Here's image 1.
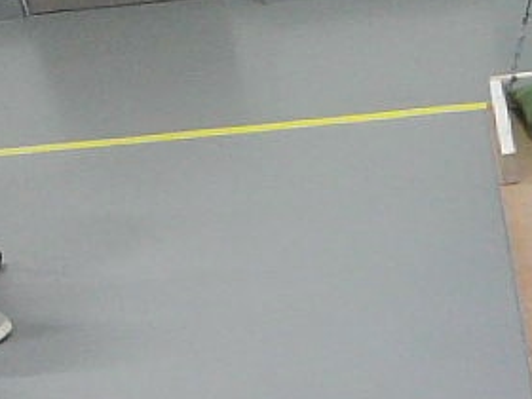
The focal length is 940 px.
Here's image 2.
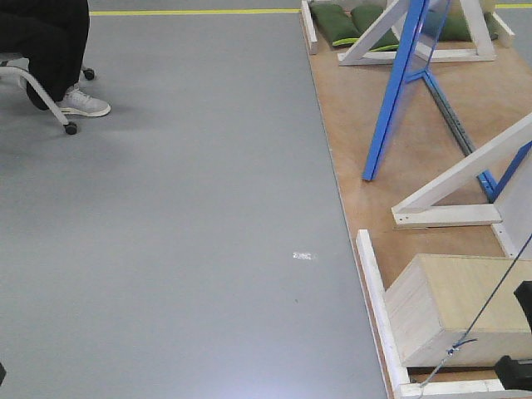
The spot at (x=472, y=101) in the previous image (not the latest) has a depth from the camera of 9.1 feet.
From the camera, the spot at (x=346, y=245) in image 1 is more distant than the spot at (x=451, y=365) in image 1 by 1.6 feet.
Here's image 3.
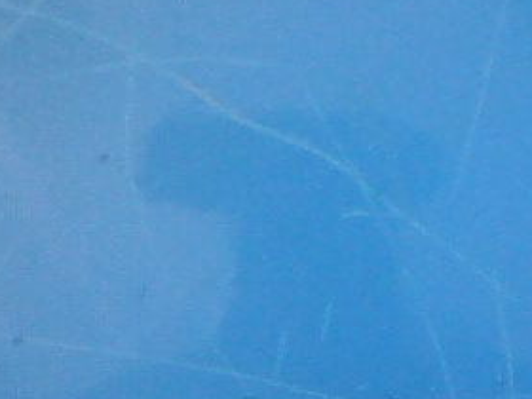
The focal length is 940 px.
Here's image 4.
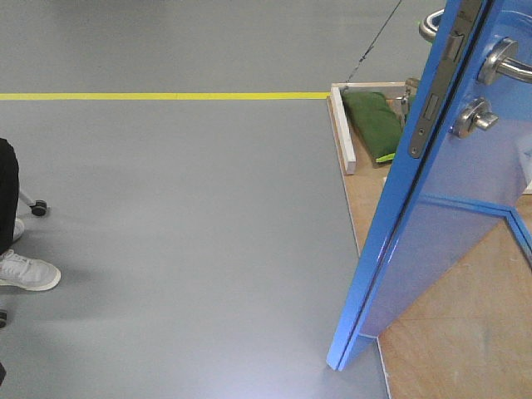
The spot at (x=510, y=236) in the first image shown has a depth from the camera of 6.5 feet.
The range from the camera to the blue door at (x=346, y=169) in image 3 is 0.4 feet.
